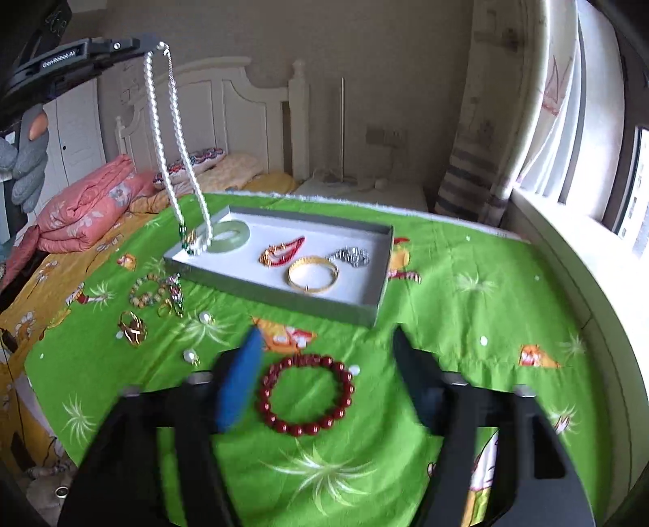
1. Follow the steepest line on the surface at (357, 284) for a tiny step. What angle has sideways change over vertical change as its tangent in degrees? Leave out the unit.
90
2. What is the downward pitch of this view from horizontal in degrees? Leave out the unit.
37
